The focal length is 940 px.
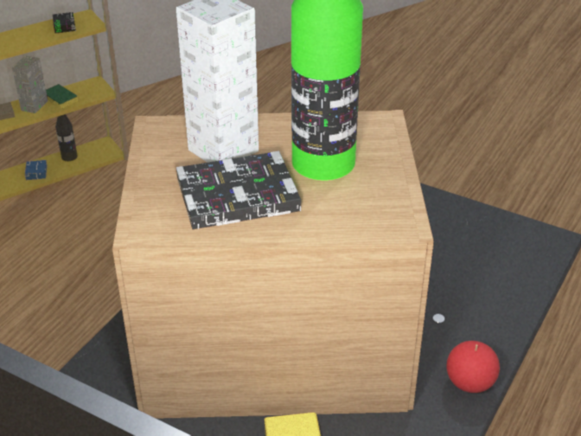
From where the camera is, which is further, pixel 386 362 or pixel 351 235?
pixel 386 362

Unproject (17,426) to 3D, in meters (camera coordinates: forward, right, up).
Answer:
(0.777, -0.227, -0.173)

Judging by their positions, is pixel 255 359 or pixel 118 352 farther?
pixel 118 352

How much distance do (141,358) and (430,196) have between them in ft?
2.326

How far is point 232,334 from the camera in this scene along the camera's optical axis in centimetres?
125.1

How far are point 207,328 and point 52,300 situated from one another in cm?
177.0

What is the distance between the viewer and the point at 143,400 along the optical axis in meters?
1.330

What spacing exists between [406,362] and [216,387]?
268 mm

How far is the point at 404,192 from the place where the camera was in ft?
4.078

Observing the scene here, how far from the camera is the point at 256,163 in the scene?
1258 millimetres

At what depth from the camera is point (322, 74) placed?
3.814 feet

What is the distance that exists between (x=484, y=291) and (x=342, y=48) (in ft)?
1.932

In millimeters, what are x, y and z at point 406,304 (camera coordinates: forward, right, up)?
(1227, 152, -113)

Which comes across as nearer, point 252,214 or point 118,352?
point 252,214

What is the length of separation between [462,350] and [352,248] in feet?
1.012

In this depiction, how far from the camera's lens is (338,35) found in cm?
113.0

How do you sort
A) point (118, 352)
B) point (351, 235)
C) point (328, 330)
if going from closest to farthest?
point (351, 235) < point (328, 330) < point (118, 352)

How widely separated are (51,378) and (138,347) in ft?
1.775

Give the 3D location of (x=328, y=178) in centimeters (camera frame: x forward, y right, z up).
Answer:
(126.3, 5.2, 5.3)

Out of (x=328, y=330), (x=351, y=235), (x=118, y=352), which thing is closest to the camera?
(x=351, y=235)

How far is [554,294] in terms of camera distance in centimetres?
156.4

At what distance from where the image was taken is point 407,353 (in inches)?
50.62

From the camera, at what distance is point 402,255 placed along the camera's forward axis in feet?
3.849
